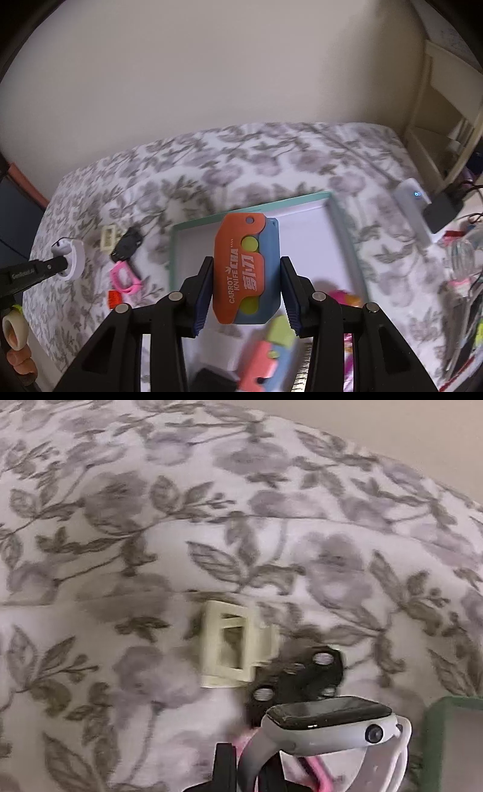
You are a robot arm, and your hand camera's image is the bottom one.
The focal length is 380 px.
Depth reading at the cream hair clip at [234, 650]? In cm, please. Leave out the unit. 23.4
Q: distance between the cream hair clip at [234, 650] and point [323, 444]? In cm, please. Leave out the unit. 26.3
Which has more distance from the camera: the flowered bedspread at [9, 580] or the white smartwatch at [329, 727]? flowered bedspread
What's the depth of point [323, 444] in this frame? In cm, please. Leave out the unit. 38.0
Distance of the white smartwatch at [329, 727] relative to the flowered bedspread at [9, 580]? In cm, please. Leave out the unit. 28.7
